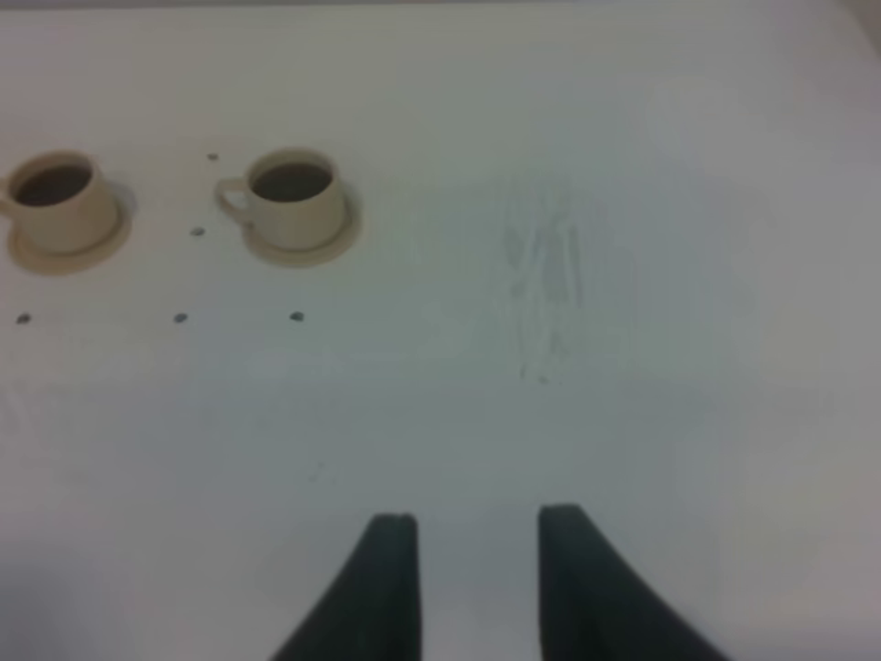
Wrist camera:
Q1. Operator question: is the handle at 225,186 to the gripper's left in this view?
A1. yes

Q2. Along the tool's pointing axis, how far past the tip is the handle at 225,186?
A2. 41cm

